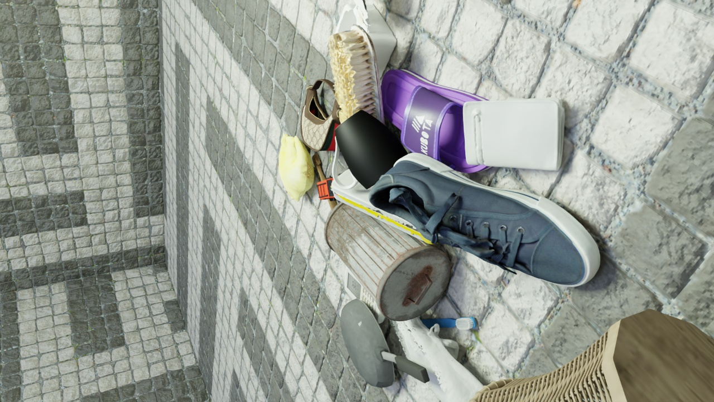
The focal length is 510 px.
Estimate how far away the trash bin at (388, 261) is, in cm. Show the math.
Opposite edges: (324, 230), (447, 288)
True size parallel to the image plane ≈ 21.9 cm
Size in pixels = sqrt((447 - 324)^2 + (288 - 230)^2) = 136 px
Depth = focal length * true size / size in pixels = 510 * 21.9 / 136 = 82.1 cm
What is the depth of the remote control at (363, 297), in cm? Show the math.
Opposite edges: (346, 278), (385, 319)
True size parallel to the image plane ≈ 11.3 cm
Size in pixels = sqrt((385 - 346)^2 + (319 - 278)^2) = 57 px
Depth = focal length * true size / size in pixels = 510 * 11.3 / 57 = 101.1 cm
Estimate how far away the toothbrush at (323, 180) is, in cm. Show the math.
Opposite edges: (316, 153), (333, 208)
True size parallel to the image plane ≈ 12.5 cm
Size in pixels = sqrt((333 - 316)^2 + (208 - 153)^2) = 58 px
Depth = focal length * true size / size in pixels = 510 * 12.5 / 58 = 109.9 cm
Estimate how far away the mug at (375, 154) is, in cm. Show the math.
Opposite edges: (342, 122), (388, 171)
True size parallel to the image plane ≈ 10.1 cm
Size in pixels = sqrt((388 - 342)^2 + (171 - 122)^2) = 67 px
Depth = focal length * true size / size in pixels = 510 * 10.1 / 67 = 76.9 cm
